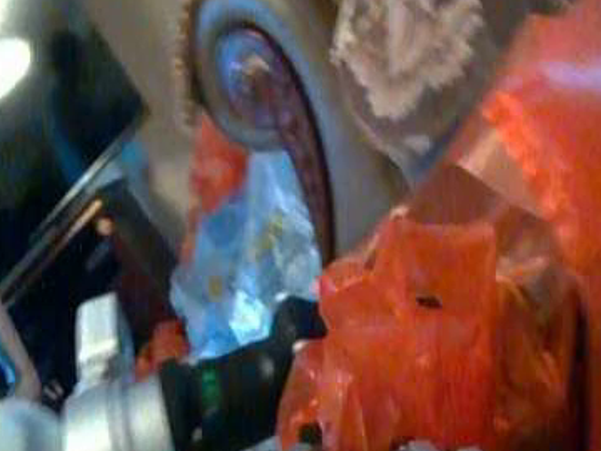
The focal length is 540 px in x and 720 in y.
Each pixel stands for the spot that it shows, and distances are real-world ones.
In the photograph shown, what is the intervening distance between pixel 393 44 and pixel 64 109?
181.1 centimetres

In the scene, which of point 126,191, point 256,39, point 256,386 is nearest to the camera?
point 256,386

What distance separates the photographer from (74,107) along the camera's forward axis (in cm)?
217.8

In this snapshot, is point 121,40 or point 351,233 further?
point 121,40

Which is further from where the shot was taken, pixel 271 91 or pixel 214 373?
pixel 271 91

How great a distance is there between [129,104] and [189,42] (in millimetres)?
1361

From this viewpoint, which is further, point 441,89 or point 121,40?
point 121,40

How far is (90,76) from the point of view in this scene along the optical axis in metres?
2.190

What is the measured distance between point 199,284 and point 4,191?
44.98 inches

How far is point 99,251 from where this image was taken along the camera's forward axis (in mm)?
2089

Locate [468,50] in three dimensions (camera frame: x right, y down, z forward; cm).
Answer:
(19.6, -15.2, 63.4)

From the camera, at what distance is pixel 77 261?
6.823 ft

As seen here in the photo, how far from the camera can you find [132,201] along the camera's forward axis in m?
2.288

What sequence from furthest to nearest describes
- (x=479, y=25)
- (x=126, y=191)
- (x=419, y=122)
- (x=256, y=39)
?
(x=126, y=191) → (x=256, y=39) → (x=419, y=122) → (x=479, y=25)

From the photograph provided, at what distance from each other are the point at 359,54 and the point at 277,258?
1.596ft

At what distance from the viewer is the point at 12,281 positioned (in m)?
2.053

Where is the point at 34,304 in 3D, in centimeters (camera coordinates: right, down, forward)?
(-100.6, 22.7, 206.4)

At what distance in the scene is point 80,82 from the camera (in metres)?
2.180

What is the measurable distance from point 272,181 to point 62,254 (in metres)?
1.215

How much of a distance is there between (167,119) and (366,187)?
5.473ft

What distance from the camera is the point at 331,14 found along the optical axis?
853 mm

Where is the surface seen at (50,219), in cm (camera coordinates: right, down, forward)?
(-98.1, -1.5, 216.0)

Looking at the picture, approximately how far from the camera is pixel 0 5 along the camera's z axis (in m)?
2.085
